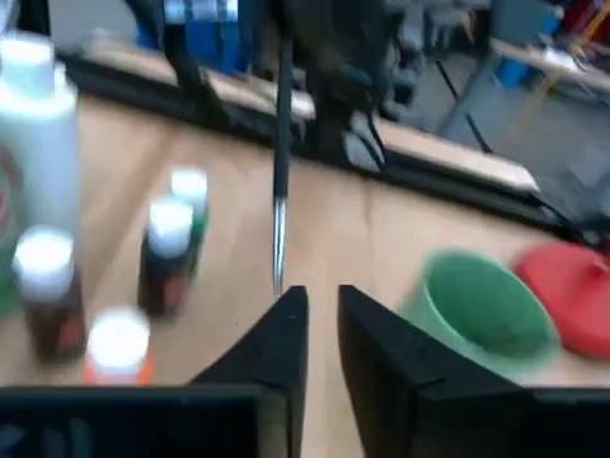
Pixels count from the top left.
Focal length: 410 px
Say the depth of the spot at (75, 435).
3.5 cm

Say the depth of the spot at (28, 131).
22.5 cm

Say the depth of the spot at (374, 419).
7.7 cm

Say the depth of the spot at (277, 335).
7.4 cm

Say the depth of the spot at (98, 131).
43.9 cm

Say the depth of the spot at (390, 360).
6.8 cm

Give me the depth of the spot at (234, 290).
34.7 cm

